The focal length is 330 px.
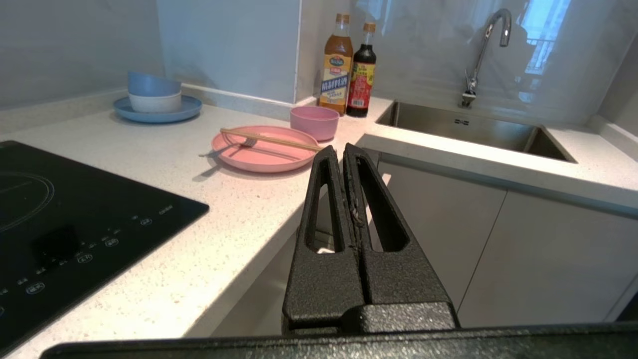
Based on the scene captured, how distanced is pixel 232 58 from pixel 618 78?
1.239m

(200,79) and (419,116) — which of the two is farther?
(419,116)

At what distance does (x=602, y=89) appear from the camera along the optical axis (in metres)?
1.099

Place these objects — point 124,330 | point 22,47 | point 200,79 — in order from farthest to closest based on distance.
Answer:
point 200,79 → point 22,47 → point 124,330

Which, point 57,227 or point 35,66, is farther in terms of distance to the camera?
point 35,66

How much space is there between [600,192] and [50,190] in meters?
1.026

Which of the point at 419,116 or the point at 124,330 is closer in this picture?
the point at 124,330

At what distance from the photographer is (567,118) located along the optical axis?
1174 mm

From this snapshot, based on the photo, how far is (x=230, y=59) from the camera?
860 mm

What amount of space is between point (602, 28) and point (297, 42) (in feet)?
3.359

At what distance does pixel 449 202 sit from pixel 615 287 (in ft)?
1.431

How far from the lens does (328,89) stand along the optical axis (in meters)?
0.921

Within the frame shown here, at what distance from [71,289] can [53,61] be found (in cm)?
63.7

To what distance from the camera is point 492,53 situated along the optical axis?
1.178 metres

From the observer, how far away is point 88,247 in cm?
35.1

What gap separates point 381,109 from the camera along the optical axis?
1.097 m

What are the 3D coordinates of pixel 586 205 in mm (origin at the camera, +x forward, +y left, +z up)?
(724, -616, -50)

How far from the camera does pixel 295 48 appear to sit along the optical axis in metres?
0.784

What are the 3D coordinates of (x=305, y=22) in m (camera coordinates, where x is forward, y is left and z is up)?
(0.781, 0.030, 0.393)

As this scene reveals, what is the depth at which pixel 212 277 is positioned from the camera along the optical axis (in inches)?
13.31

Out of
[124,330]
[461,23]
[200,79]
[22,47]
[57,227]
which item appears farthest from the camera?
[461,23]

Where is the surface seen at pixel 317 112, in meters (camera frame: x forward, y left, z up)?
(0.804, 0.001, 0.178)
